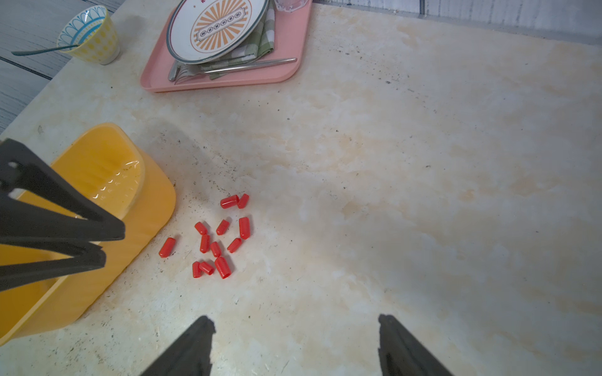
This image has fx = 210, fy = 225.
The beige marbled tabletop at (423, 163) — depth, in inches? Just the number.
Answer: 9.2
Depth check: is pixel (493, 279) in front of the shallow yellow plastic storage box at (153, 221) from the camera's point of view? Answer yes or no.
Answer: Yes
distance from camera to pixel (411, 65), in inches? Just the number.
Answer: 11.0
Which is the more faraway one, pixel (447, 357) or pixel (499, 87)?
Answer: pixel (499, 87)
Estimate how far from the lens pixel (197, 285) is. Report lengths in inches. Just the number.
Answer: 9.8
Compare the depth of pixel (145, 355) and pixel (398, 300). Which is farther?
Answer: pixel (145, 355)
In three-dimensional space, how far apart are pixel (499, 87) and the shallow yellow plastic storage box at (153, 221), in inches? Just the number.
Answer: 16.9
